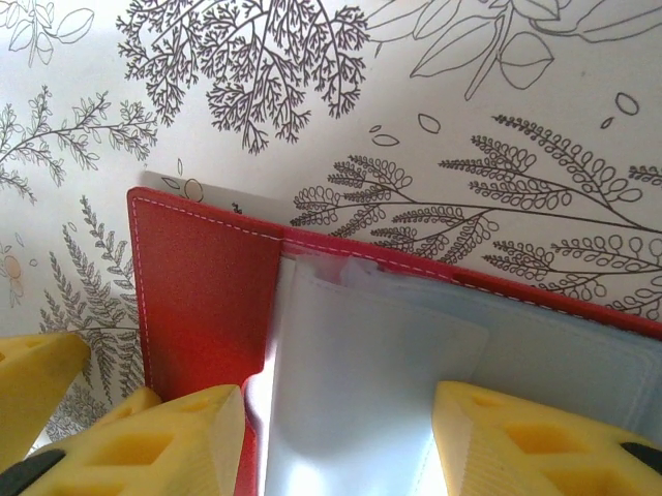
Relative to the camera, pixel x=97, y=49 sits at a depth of 12.5 centimetres.
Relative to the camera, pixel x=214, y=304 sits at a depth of 12.1 centimetres.
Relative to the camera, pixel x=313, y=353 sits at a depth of 10.1 centimetres.
